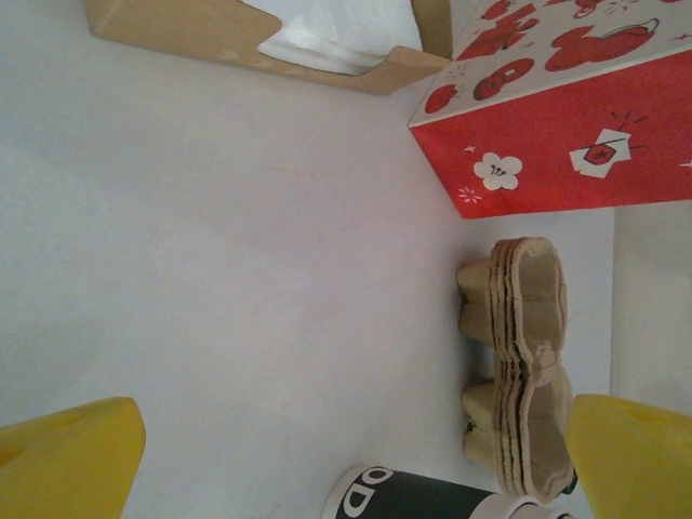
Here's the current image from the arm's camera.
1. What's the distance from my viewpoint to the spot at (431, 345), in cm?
About 34.9 centimetres.
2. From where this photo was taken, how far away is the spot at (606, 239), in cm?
Close to 75.3 centimetres.
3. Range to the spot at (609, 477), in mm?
Maybe 80 millimetres.
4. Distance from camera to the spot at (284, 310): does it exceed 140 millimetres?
Yes.
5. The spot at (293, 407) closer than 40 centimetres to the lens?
Yes.
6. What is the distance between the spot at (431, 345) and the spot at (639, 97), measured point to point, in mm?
Looks like 220 millimetres.
